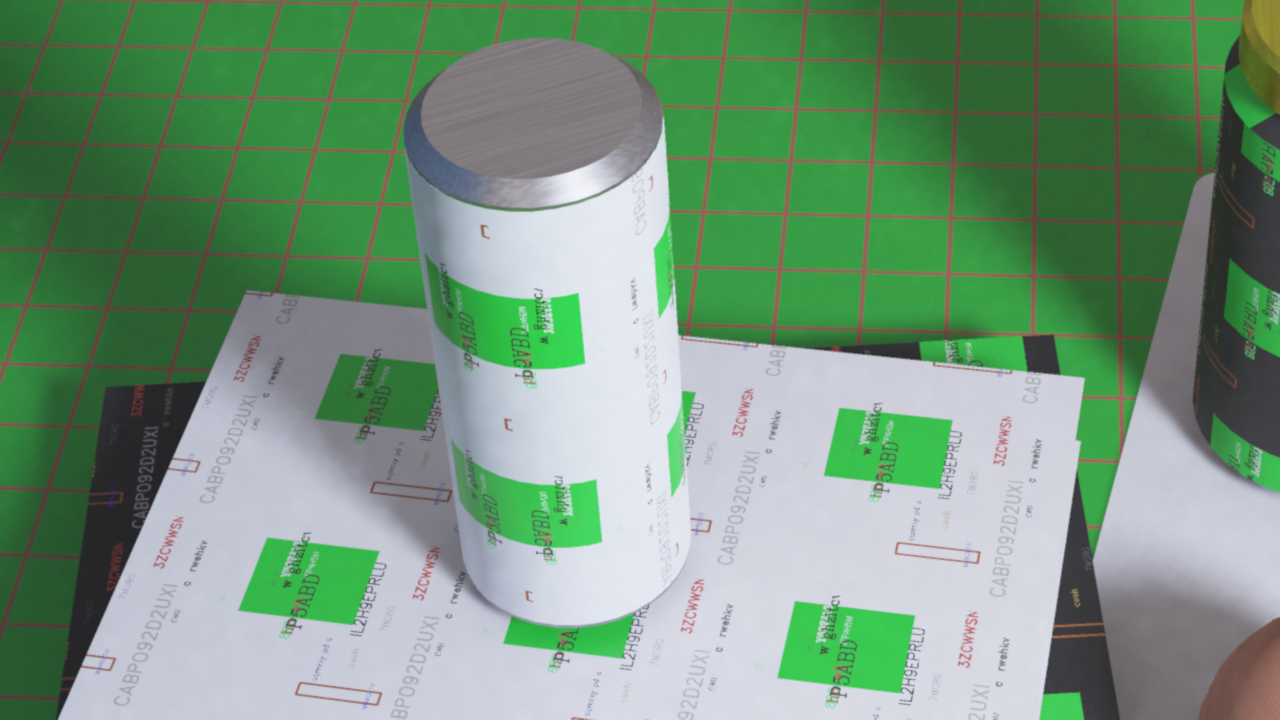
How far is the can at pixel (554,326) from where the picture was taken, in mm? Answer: 627
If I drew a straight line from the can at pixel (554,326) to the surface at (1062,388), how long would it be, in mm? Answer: 168
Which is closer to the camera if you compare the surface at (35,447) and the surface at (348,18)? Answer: surface at (35,447)
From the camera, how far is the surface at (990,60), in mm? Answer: 907
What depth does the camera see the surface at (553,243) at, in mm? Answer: 611
